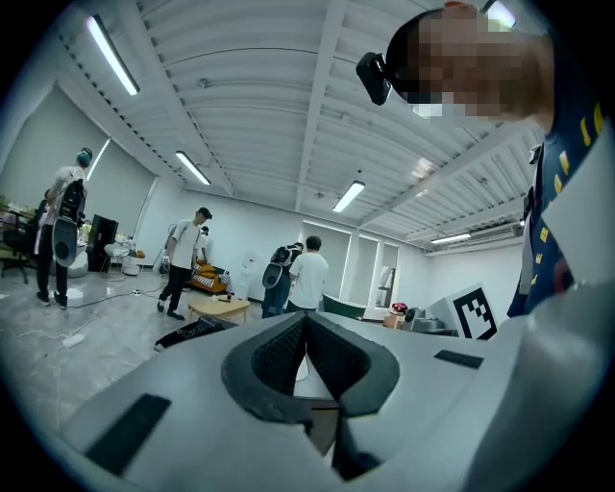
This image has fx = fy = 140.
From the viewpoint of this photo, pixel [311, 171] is 8 feet away.
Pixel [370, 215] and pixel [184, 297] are 16 feet apart.
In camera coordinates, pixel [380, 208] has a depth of 9 feet.
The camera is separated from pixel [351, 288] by 14 feet.
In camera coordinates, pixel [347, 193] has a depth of 8 feet.
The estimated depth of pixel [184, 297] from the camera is 8 feet.
